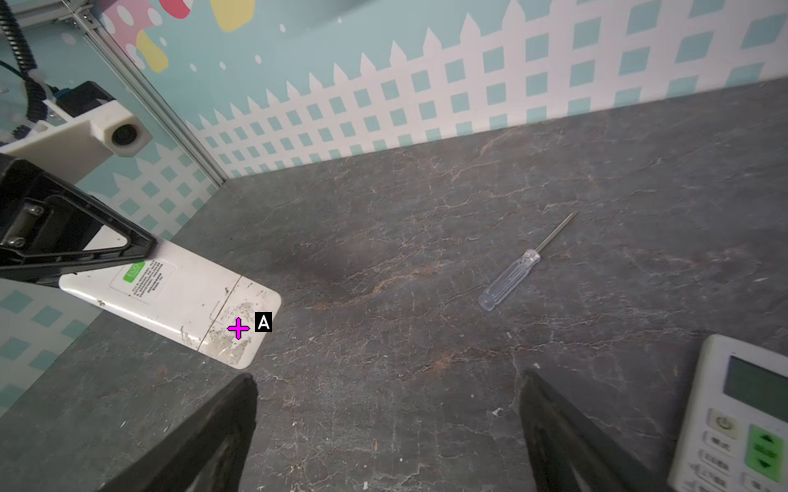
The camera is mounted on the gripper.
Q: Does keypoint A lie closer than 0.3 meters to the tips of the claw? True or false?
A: true
